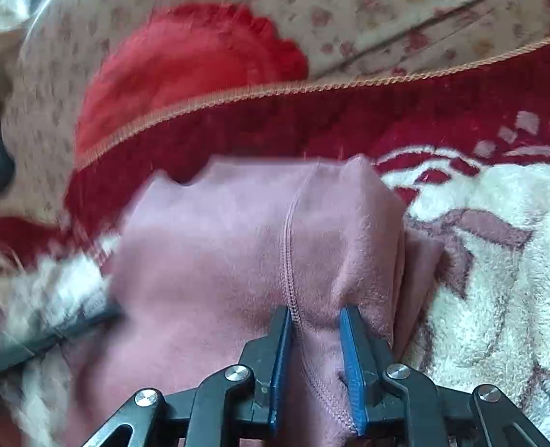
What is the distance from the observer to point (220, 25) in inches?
11.52

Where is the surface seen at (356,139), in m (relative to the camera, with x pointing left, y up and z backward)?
(-0.070, 0.074, -0.246)

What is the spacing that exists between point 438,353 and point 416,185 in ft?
0.382

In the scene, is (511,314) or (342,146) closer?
(511,314)

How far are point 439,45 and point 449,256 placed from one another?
28.0 centimetres

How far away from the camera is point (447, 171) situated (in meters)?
0.180

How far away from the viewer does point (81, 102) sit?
0.494 meters

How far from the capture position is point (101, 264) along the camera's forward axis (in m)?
0.267

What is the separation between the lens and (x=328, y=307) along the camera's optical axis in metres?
0.114

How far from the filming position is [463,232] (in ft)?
0.459

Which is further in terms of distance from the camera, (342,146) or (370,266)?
(342,146)

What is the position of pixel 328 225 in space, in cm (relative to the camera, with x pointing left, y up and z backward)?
(-2.4, -0.1, -13.2)

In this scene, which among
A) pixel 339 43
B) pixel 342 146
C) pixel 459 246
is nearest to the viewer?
pixel 459 246

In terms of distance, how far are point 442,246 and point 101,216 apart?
1.101 feet

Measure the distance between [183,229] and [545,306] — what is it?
0.207 meters

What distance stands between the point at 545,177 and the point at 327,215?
0.532ft

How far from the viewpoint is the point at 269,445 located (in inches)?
3.22

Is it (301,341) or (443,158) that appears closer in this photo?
(301,341)

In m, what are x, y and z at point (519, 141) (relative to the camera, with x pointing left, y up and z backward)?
(-0.193, 0.071, -0.173)

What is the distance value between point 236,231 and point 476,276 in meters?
0.124

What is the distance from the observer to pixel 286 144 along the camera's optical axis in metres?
0.256

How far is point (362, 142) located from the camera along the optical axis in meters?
0.244

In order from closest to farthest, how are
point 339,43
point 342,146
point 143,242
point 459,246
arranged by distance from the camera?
point 459,246 < point 143,242 < point 342,146 < point 339,43
